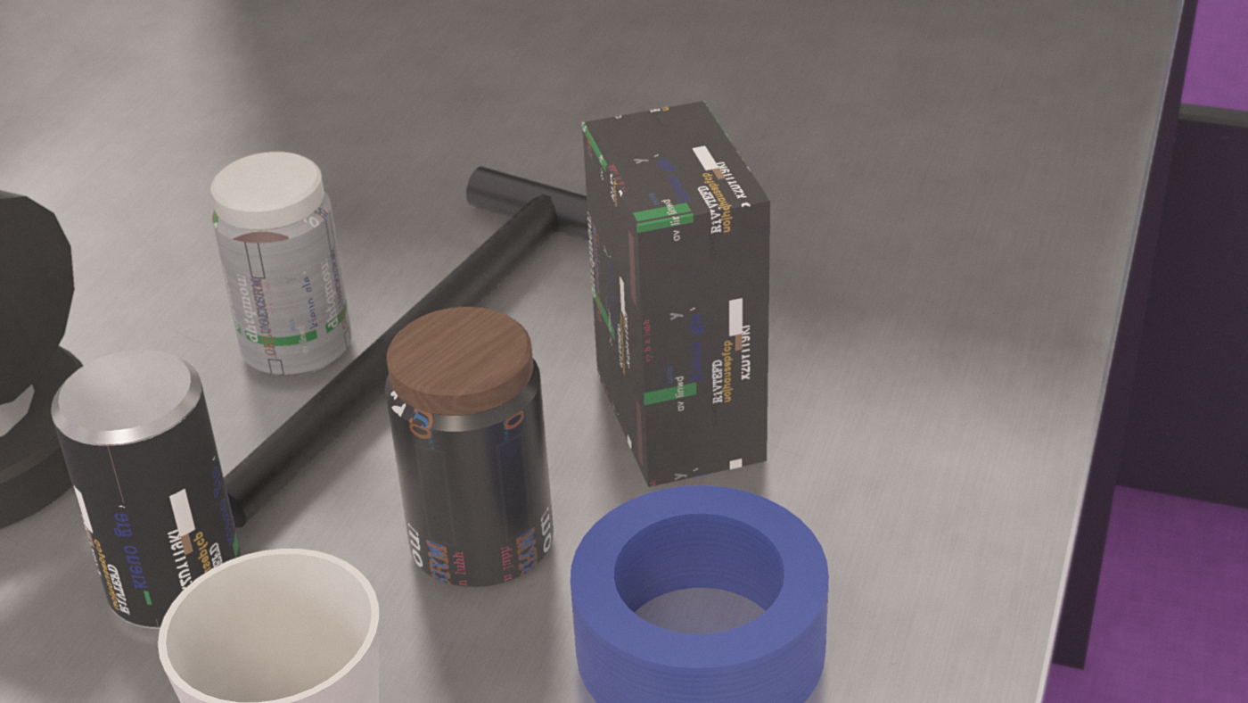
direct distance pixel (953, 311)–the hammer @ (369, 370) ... 33 centimeters
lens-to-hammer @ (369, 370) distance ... 96 centimeters
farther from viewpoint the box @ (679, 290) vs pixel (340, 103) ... pixel (340, 103)
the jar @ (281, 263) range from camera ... 95 centimeters
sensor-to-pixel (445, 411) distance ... 79 centimeters
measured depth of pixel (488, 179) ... 111 centimeters
